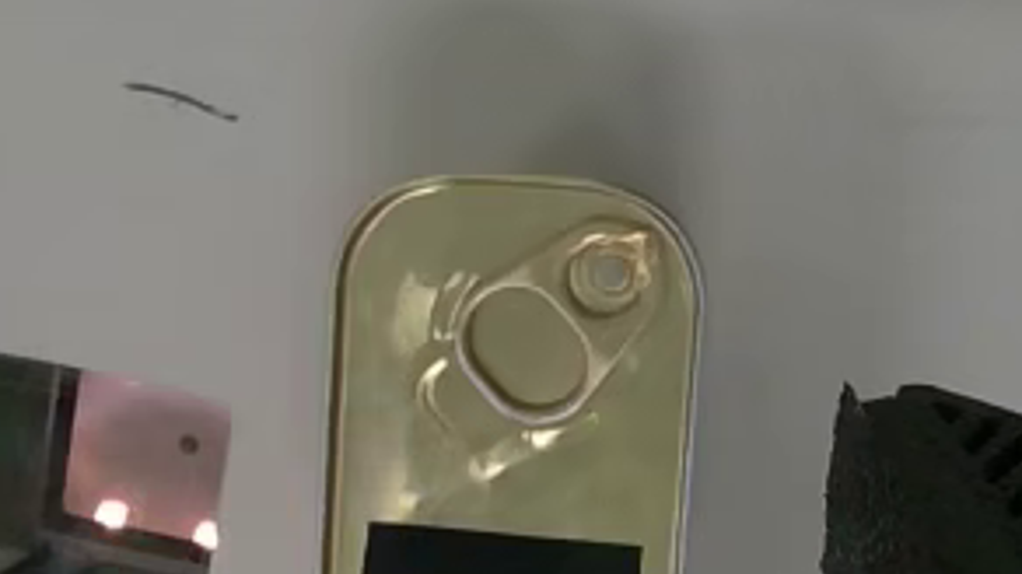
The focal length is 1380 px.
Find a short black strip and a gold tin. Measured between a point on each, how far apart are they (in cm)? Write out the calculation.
Short black strip: pixel (411, 554), depth: about 20.8 cm
Gold tin: pixel (512, 369), depth: about 20.1 cm
Difference across the image: about 3.2 cm
Depth difference = 20.8 - 20.1 = 0.7 cm
Straight-line distance = sqrt(difference across the image^2 + depth difference^2) = sqrt(3.2^2 + 0.7^2) = 3.3 cm
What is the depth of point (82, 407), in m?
0.273
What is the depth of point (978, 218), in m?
0.236
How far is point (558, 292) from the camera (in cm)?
19.9
